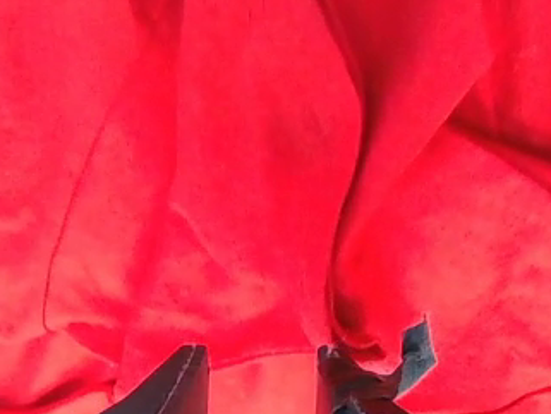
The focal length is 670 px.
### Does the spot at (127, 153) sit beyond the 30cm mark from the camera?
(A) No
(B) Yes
(A)

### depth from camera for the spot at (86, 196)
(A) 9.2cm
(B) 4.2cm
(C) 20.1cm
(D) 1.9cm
(C)

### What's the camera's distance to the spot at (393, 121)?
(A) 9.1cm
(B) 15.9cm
(B)

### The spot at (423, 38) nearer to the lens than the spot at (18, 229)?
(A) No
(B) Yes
(B)

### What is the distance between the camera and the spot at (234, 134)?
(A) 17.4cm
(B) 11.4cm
(A)

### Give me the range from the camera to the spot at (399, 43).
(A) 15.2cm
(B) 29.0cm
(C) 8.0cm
(A)

